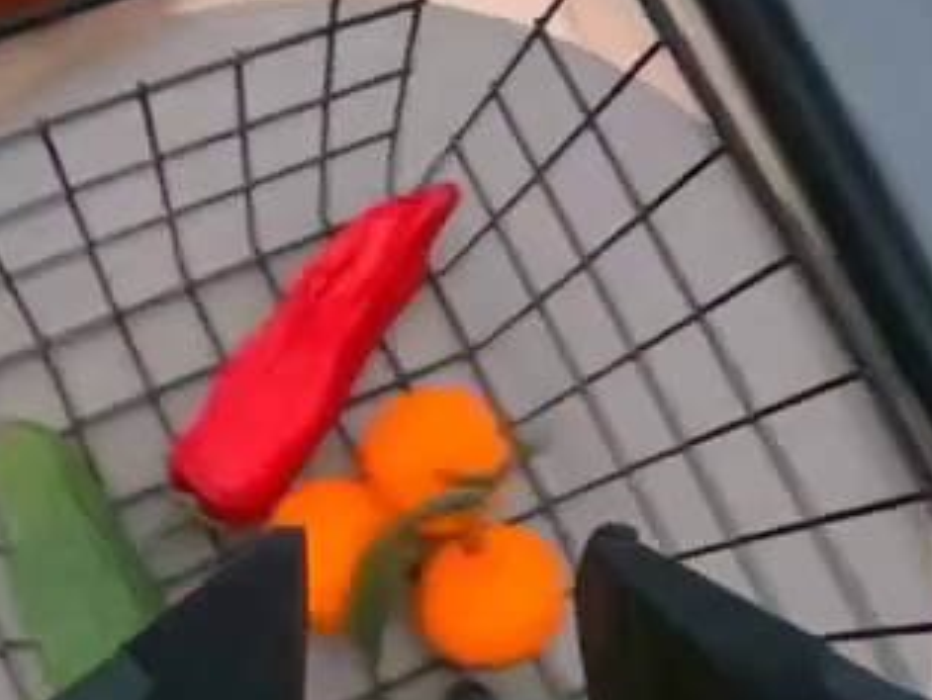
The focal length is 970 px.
From the image, the width of the chili at x=304, y=348 is estimated at 32 mm.
The length of the chili at x=304, y=348 is about 113 mm.
The range from the camera to the chili at x=304, y=348 is 277 mm.
